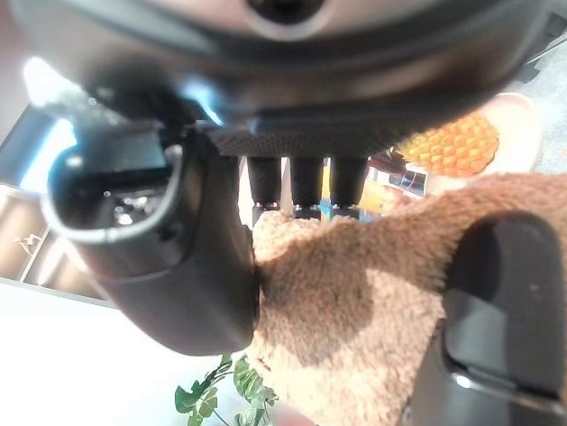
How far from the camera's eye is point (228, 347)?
0.289 feet

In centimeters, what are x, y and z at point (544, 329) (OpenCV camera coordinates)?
(5.1, 2.3, 5.1)

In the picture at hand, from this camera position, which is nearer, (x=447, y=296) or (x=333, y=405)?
(x=447, y=296)

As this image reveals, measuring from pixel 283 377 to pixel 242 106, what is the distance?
0.313ft

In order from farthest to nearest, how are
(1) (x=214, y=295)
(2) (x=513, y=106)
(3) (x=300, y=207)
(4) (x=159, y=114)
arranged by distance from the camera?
(2) (x=513, y=106), (3) (x=300, y=207), (1) (x=214, y=295), (4) (x=159, y=114)

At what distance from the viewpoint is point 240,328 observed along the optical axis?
0.085 m

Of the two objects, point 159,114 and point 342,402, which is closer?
point 159,114

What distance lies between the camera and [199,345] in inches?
3.24

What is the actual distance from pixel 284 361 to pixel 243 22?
10.1 centimetres

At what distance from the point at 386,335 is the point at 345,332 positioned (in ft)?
0.041

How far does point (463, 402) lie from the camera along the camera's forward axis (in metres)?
0.055

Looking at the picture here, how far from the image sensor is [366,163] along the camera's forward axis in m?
0.133

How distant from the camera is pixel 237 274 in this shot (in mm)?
77

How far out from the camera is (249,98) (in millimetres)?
52

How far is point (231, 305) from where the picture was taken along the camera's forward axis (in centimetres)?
7.8

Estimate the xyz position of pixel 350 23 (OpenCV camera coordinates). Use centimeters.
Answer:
(1.0, -2.8, 4.2)

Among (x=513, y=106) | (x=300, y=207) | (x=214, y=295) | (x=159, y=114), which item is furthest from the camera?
(x=513, y=106)

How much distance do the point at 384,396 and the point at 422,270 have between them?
4.2cm

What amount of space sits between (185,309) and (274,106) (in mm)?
54

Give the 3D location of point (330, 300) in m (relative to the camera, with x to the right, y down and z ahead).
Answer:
(0.016, 0.029, 0.089)

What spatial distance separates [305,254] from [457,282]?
0.149 feet

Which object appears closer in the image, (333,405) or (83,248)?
(83,248)

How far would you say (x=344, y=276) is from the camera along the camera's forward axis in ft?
0.288
